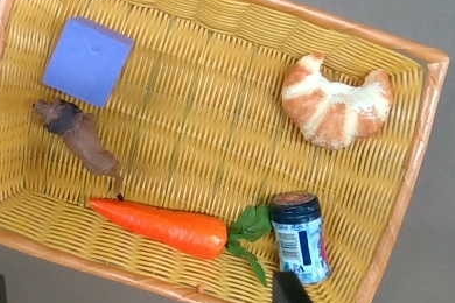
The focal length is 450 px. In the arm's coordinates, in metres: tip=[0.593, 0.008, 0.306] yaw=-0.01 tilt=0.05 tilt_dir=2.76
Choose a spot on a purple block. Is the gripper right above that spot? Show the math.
Purple block: pixel (89, 60)
Spot straight below the gripper: (172, 144)
Gap right in the picture ≈ -0.069 m
Gap up in the picture ≈ 0.085 m
Picture right, in the arm's axes = (cos(yaw), sin(yaw)) = (cos(-0.01), sin(-0.01)) = (1.000, -0.010)
Picture up, in the arm's axes = (-sin(yaw), cos(yaw)) = (0.010, 1.000)
Move = gap right · picture right + gap up · picture up = -0.069 · (1.000, -0.010) + 0.085 · (0.010, 1.000) = (-0.068, 0.086) m
New position = tip + move = (0.593, 0.008) + (-0.068, 0.086) = (0.525, 0.094) m
Length of the move = √((-0.068)² + 0.086²) = 0.110 m
Lined up (within 0.02 m)? 0.110 ≥ 0.02, so no
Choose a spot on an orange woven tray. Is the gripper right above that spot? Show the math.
Orange woven tray: pixel (200, 135)
Spot straight below the gripper: (172, 144)
Gap right in the picture ≈ 0.028 m
Gap up in the picture ≈ 0.008 m
Picture right, in the arm's axes = (cos(yaw), sin(yaw)) = (cos(-0.01), sin(-0.01)) = (1.000, -0.010)
Picture up, in the arm's axes = (-sin(yaw), cos(yaw)) = (0.010, 1.000)
Move = gap right · picture right + gap up · picture up = 0.028 · (1.000, -0.010) + 0.008 · (0.010, 1.000) = (0.028, 0.008) m
New position = tip + move = (0.593, 0.008) + (0.028, 0.008) = (0.621, 0.016) m
Length of the move = √(0.028² + 0.008²) = 0.029 m
Lined up (within 0.02 m)? 0.029 ≥ 0.02, so no
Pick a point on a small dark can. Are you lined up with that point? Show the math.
Small dark can: pixel (296, 211)
Spot straight below the gripper: (172, 144)
Gap right in the picture ≈ 0.118 m
Gap up in the picture ≈ -0.058 m
Picture right, in the arm's axes = (cos(yaw), sin(yaw)) = (cos(-0.01), sin(-0.01)) = (1.000, -0.010)
Picture up, in the arm's axes = (-sin(yaw), cos(yaw)) = (0.010, 1.000)
Move = gap right · picture right + gap up · picture up = 0.118 · (1.000, -0.010) + (-0.058) · (0.010, 1.000) = (0.117, -0.059) m
New position = tip + move = (0.593, 0.008) + (0.117, -0.059) = (0.710, -0.051) m
Length of the move = √(0.117² + (-0.059)²) = 0.131 m
Lined up (within 0.02 m)? 0.131 ≥ 0.02, so no
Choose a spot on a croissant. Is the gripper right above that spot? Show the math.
Croissant: pixel (335, 113)
Spot straight below the gripper: (172, 144)
Gap right in the picture ≈ 0.149 m
Gap up in the picture ≈ 0.034 m
Picture right, in the arm's axes = (cos(yaw), sin(yaw)) = (cos(-0.01), sin(-0.01)) = (1.000, -0.010)
Picture up, in the arm's axes = (-sin(yaw), cos(yaw)) = (0.010, 1.000)
Move = gap right · picture right + gap up · picture up = 0.149 · (1.000, -0.010) + 0.034 · (0.010, 1.000) = (0.149, 0.033) m
New position = tip + move = (0.593, 0.008) + (0.149, 0.033) = (0.742, 0.041) m
Length of the move = √(0.149² + 0.033²) = 0.153 m
Lined up (within 0.02 m)? 0.153 ≥ 0.02, so no
